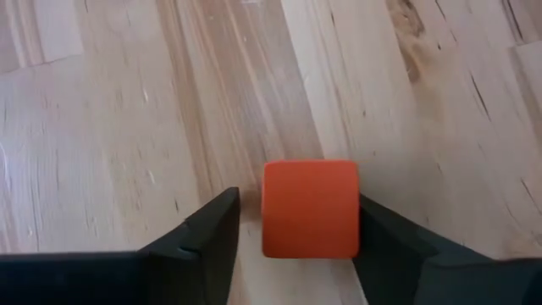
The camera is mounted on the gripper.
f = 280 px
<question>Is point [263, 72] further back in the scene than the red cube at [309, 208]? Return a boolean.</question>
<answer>True</answer>
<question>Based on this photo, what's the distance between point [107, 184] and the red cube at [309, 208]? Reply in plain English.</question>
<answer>The straight-line distance between point [107, 184] and the red cube at [309, 208] is 89mm.</answer>
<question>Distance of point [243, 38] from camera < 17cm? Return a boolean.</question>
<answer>True</answer>
